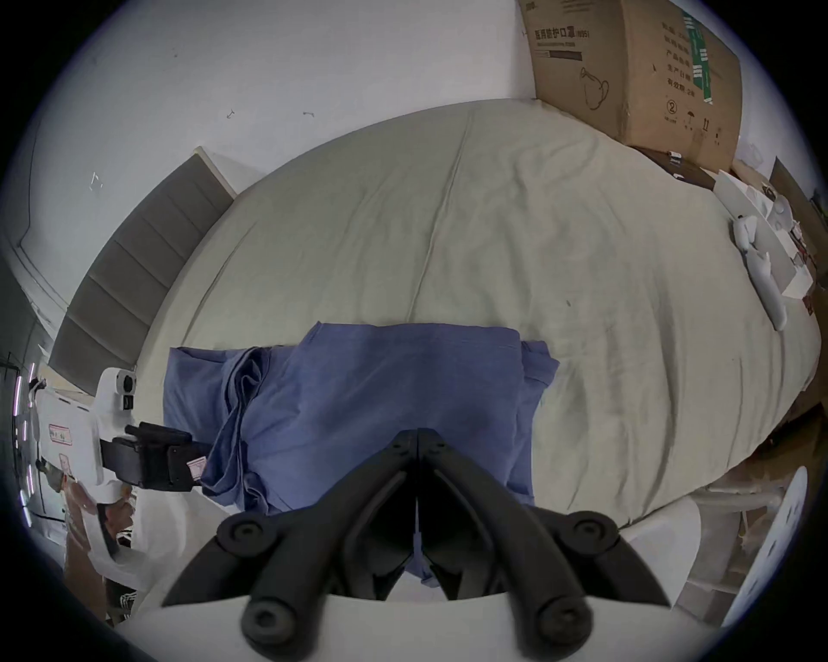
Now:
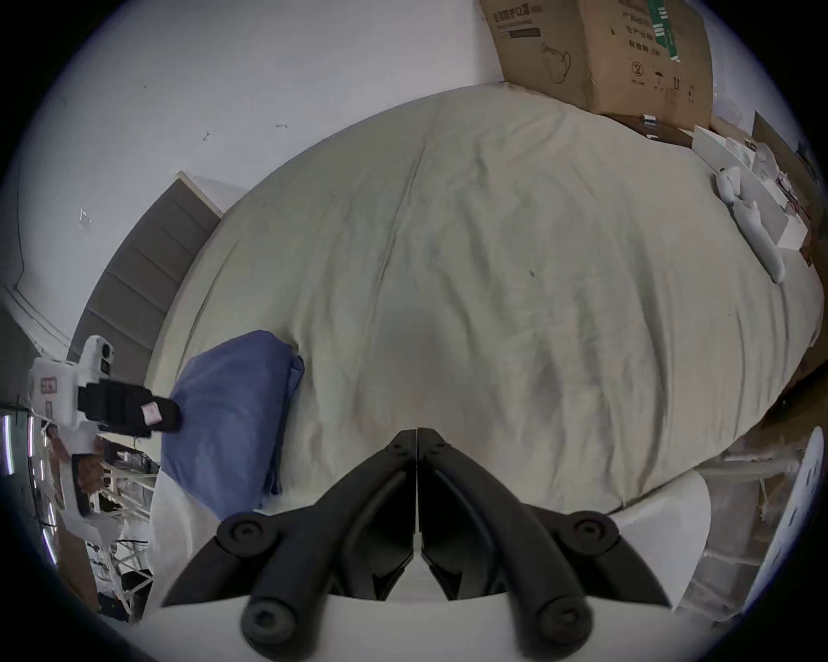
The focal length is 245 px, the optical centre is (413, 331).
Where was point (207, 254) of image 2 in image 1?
[218, 234]
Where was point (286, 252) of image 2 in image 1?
[309, 245]
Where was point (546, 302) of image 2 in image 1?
[580, 333]
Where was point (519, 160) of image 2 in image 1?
[557, 185]
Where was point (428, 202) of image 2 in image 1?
[466, 215]
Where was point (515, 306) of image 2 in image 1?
[553, 334]
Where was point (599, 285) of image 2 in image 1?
[627, 322]
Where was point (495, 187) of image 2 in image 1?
[534, 210]
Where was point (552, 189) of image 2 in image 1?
[587, 220]
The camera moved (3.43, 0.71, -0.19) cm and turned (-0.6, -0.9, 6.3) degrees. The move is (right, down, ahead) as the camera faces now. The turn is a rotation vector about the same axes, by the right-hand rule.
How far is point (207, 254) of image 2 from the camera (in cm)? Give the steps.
In image 1: (218, 234)
Lens distortion: too large to triangulate
Estimated depth ≈ 64.1 cm
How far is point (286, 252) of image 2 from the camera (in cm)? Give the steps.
In image 1: (309, 245)
Lens distortion: too large to triangulate
Estimated depth ≈ 34.0 cm
